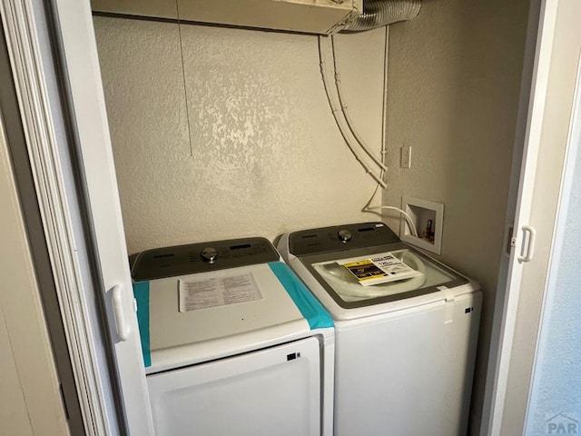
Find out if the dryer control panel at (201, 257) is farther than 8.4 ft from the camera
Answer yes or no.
No
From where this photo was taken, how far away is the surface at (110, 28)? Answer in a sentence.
Along the camera's viewing axis, the surface at (110, 28) is 5.3 ft out.
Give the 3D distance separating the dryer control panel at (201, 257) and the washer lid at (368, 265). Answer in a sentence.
Measured point to point, the dryer control panel at (201, 257) and the washer lid at (368, 265) are 2.4 ft apart.
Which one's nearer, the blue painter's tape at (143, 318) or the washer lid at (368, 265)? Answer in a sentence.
Comparing the blue painter's tape at (143, 318) with the washer lid at (368, 265), the nearer to the camera is the blue painter's tape.
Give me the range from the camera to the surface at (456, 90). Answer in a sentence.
From where the picture was taken, the surface at (456, 90) is about 5.2 ft away.
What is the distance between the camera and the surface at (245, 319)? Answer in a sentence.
The camera depth at the surface at (245, 319) is 4.2 ft.
